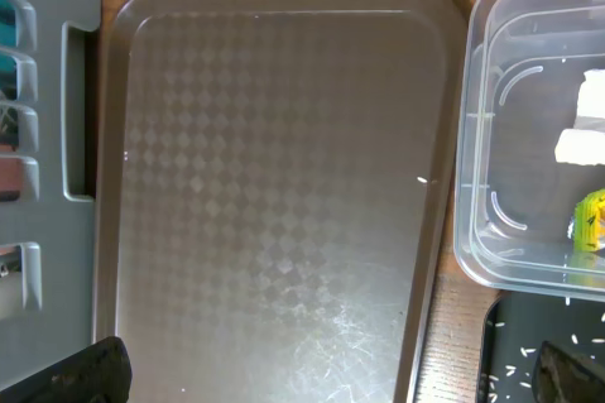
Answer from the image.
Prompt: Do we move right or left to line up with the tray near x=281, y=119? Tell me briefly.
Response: The tray near x=281, y=119? left.

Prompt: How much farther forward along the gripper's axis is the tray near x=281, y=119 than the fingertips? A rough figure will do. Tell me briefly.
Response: About 25 cm.

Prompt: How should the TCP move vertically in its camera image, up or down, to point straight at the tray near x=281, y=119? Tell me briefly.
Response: Up, as the camera sees it.

